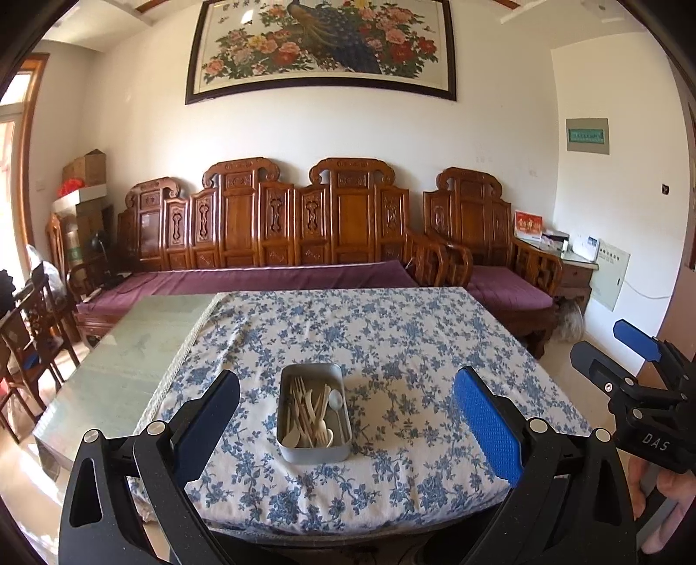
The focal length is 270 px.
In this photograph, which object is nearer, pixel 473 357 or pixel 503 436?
pixel 503 436

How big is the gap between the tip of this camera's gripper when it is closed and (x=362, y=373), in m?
0.497

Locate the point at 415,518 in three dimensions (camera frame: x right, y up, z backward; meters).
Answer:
(0.106, -0.349, -0.300)

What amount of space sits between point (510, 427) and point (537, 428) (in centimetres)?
1.0

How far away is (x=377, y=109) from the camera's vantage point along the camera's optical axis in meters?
1.391

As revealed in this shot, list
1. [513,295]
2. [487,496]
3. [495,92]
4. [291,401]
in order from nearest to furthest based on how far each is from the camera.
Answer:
[487,496] < [291,401] < [513,295] < [495,92]

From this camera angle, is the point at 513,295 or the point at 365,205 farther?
the point at 365,205

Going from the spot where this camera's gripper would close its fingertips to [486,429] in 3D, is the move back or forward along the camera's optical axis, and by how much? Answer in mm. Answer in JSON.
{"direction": "back", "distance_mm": 50}

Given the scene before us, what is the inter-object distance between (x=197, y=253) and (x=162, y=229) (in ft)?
1.165

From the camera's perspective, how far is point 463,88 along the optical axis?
4.313ft

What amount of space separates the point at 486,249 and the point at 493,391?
142.1cm

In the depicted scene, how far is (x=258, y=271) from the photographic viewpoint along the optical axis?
59.46 inches

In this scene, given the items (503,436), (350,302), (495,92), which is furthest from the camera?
(495,92)

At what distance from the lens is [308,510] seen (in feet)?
0.996

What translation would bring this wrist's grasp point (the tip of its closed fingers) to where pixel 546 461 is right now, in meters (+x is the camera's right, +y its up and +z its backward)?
(0.057, -0.013, 0.081)

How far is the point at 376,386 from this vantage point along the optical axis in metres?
0.565

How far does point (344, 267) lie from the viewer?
1.555 meters

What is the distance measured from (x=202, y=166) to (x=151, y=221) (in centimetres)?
53.4

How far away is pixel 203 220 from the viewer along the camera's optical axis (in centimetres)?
151.0

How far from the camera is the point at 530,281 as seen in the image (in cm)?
143.5

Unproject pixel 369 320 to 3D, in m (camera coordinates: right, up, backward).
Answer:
(0.069, -0.077, -0.823)

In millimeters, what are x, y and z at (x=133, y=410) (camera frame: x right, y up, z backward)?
(-483, -260, -417)

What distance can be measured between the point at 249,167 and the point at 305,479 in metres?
1.641

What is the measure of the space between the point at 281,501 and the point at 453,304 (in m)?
0.833

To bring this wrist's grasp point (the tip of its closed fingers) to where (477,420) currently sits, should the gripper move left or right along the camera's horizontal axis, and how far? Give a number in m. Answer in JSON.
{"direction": "right", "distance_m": 0.052}

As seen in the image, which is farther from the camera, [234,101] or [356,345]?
[234,101]

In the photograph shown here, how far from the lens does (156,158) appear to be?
1352mm
